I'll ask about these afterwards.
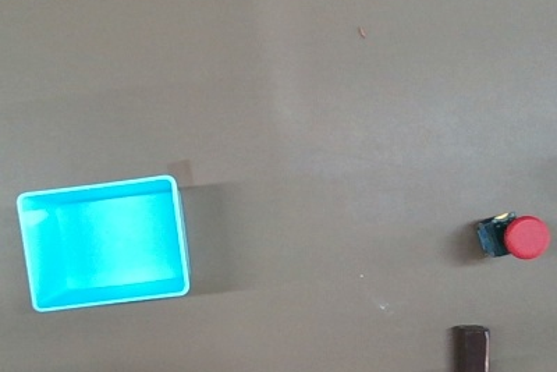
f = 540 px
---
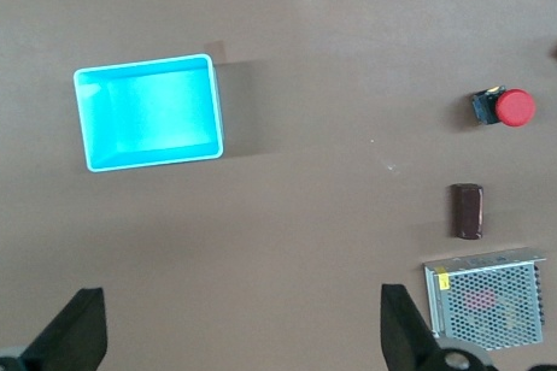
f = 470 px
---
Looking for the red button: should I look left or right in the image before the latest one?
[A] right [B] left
[A] right
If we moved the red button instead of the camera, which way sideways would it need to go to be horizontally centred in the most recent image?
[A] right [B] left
[B] left
